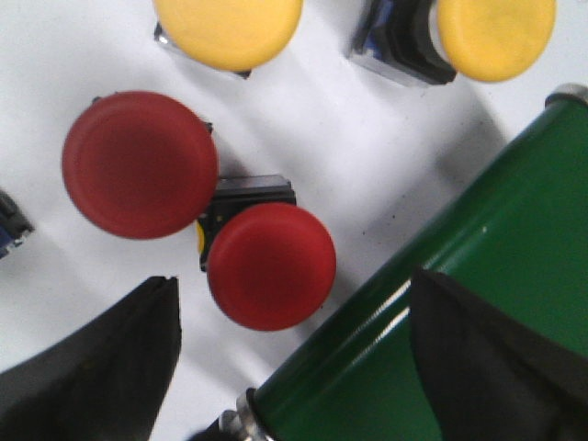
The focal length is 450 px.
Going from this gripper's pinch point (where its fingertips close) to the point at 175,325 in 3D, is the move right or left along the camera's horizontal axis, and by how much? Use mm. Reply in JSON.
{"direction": "left", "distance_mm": 29}

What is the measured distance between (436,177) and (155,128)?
150mm

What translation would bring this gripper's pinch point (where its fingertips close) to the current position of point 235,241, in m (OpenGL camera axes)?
(-0.016, 0.022, -0.011)

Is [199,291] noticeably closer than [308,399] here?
No

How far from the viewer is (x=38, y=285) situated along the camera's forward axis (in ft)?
0.62

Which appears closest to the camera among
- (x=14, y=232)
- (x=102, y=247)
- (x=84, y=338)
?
(x=84, y=338)

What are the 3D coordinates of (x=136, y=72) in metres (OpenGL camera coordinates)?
(-0.063, 0.051, -0.181)

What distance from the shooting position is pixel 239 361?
0.720 ft

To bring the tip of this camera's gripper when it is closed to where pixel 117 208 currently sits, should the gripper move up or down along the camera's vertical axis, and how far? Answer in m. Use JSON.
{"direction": "up", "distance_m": 0.031}

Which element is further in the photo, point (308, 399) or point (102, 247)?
point (102, 247)

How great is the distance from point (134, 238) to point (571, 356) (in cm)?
10.0

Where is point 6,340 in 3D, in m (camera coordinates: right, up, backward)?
(-0.121, -0.058, -0.192)

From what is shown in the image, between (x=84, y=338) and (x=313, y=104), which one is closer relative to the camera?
(x=84, y=338)

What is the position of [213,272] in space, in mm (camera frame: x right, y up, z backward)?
(-23, -20, -128)

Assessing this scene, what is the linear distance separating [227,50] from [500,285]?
119 mm

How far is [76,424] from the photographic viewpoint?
66 millimetres

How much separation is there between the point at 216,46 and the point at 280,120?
85 millimetres

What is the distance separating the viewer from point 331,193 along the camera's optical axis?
21.2cm

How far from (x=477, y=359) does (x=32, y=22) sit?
18.3 centimetres

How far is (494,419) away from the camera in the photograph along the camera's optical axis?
79 mm

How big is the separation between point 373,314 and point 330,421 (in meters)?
0.04

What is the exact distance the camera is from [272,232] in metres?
0.13

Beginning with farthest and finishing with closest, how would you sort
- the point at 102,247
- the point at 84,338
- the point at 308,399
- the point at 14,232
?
the point at 102,247 > the point at 14,232 > the point at 308,399 > the point at 84,338

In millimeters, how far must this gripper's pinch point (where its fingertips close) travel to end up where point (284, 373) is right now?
47

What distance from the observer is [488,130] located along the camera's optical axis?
0.22 m

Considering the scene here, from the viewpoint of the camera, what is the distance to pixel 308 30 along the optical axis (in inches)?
7.61

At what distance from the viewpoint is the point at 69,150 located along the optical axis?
0.11 meters
